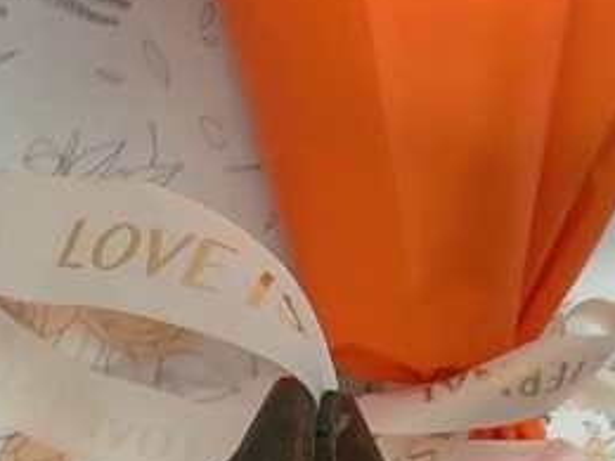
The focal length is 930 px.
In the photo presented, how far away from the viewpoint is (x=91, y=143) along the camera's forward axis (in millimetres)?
245

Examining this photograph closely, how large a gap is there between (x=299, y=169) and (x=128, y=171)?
5.3 centimetres

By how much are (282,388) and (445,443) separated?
0.361ft

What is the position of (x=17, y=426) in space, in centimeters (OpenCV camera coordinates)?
(-7.5, 5.1, 23.8)

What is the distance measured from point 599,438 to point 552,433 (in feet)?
0.082

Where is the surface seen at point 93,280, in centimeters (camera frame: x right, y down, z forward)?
(-3.8, 0.9, 16.6)

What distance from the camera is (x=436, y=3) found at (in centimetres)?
20.0

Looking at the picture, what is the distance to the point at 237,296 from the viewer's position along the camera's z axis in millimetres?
156

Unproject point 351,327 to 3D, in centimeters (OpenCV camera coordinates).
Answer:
(1.1, 2.5, 23.7)

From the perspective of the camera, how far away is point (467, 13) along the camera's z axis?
20.3 cm

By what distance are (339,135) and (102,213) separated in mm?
64

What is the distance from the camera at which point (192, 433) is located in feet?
0.775

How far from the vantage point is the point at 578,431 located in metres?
0.341

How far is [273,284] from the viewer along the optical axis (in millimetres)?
159

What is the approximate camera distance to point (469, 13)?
20.3 centimetres

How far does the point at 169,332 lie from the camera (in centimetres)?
25.9

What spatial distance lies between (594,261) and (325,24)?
7.02 inches

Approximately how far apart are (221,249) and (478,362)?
0.341 feet
